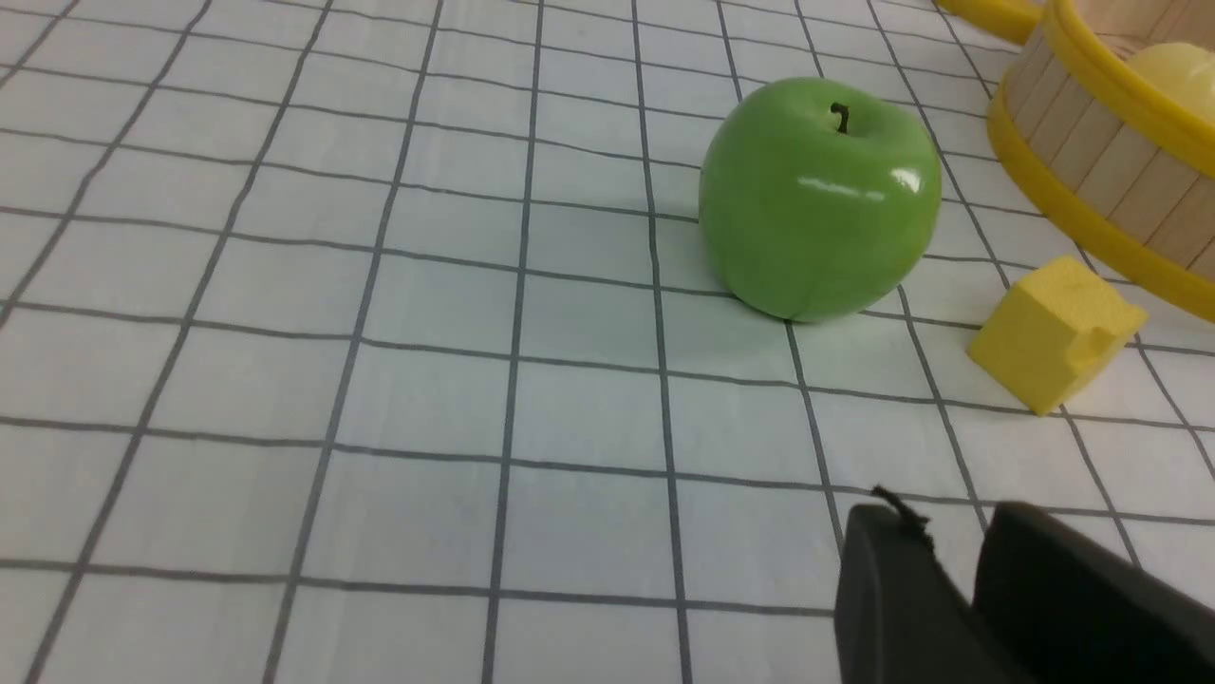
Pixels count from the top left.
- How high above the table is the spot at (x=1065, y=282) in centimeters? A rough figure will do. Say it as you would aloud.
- Three centimetres
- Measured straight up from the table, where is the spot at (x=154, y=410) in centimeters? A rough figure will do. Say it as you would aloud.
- Zero centimetres
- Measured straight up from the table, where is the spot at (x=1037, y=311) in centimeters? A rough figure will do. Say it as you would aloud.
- Three centimetres
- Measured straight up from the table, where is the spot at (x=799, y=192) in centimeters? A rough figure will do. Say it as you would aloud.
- Six centimetres
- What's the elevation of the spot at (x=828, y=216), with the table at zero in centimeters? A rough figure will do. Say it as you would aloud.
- Five centimetres
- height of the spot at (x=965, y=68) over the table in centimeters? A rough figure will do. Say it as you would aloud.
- Zero centimetres
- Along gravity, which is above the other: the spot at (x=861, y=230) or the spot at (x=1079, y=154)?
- The spot at (x=861, y=230)
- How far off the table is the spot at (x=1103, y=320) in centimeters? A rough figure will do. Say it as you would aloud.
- Four centimetres
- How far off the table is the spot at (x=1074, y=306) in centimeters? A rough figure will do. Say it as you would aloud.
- Four centimetres
